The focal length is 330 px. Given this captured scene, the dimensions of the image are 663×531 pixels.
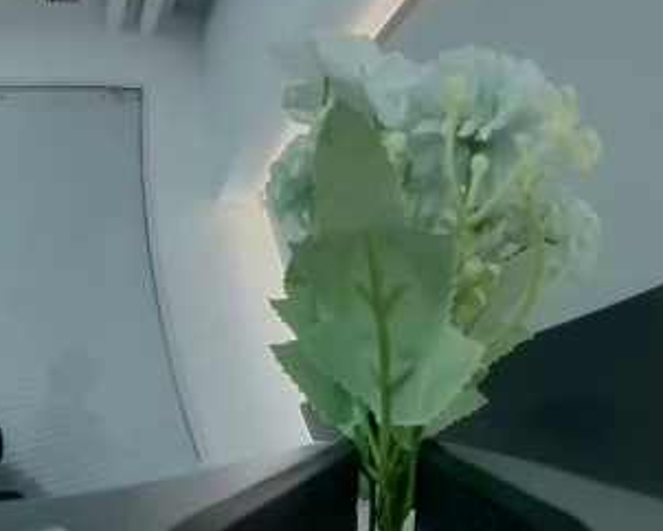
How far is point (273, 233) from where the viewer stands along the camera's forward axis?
4.047 feet

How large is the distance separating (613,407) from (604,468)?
7.2cm

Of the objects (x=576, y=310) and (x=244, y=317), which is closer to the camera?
(x=576, y=310)

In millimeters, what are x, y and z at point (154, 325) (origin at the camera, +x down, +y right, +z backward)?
(173, -529, -953)

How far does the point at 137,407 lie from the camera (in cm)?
83.5

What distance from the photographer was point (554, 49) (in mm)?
369

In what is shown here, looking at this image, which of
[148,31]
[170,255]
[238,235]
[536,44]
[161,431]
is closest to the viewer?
[536,44]

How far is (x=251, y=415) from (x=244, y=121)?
0.864 m

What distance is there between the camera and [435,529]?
0.256 feet

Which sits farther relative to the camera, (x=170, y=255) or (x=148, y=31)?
(x=148, y=31)

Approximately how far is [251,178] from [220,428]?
79.7 cm

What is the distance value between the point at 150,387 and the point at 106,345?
0.169 metres

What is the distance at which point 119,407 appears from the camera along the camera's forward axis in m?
0.814

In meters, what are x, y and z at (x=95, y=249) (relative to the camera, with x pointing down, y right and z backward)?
(-0.055, -0.731, -0.955)

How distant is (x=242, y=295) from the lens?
1090 millimetres

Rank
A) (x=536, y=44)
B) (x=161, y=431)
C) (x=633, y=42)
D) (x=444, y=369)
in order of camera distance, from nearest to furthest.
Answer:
(x=444, y=369) → (x=633, y=42) → (x=536, y=44) → (x=161, y=431)

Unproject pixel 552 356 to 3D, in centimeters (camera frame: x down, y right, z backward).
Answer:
(8.8, 20.9, -26.6)

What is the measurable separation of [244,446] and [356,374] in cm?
97.3

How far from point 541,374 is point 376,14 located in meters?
0.794

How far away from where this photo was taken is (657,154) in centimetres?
27.7

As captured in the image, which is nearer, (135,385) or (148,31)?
(135,385)

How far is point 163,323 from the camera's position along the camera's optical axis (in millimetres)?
950

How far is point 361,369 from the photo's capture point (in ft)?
0.284
